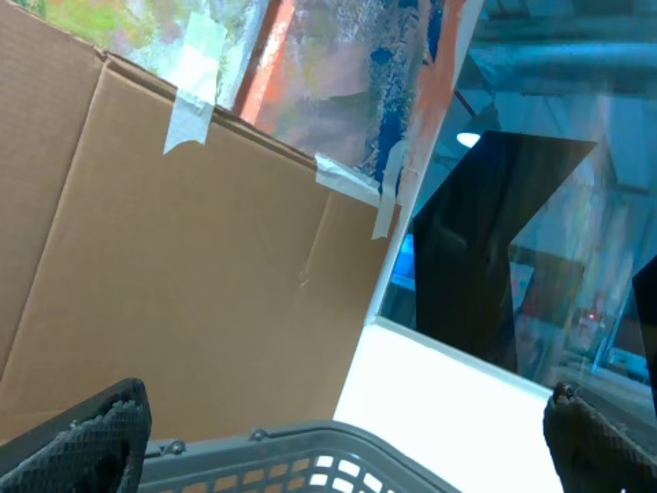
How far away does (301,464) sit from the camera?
1.711 feet

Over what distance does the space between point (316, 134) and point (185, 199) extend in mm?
235

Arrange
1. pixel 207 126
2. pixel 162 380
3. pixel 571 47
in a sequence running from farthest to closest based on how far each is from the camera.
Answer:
pixel 571 47
pixel 162 380
pixel 207 126

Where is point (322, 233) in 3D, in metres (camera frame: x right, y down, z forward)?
(-0.009, -0.022, 0.734)

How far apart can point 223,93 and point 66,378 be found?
0.370 metres

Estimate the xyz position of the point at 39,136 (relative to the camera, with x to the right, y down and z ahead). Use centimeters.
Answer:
(-26.6, -10.1, 41.6)

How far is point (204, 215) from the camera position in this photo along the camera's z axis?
565 millimetres

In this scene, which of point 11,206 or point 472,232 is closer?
point 11,206

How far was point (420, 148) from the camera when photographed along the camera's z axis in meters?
0.887

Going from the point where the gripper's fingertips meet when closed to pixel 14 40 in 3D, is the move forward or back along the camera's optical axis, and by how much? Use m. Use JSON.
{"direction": "forward", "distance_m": 0.291}

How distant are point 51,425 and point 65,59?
44.5 cm

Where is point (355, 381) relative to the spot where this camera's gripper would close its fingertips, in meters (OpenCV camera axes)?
(0.052, 0.238, 0.803)

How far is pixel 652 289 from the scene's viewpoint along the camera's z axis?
652mm

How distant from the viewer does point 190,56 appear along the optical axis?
0.506 m

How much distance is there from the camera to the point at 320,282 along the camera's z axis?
30.04 inches

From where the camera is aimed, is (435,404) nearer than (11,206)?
No

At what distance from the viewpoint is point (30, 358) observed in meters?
0.459

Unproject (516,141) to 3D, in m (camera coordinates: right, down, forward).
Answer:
(0.351, -0.195, 0.813)

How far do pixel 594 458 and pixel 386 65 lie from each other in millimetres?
758

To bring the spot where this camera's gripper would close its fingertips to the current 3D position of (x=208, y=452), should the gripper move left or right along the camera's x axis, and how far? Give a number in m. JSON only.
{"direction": "left", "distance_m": 0.114}

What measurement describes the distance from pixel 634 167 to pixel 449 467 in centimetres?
58.3

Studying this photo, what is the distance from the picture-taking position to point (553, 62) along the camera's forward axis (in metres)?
0.792

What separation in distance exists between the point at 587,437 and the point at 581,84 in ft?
2.781

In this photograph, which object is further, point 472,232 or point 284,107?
point 472,232

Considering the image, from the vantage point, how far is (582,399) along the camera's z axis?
0.082 metres

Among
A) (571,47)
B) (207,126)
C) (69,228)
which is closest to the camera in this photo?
(69,228)

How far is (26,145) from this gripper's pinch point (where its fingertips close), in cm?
43.9
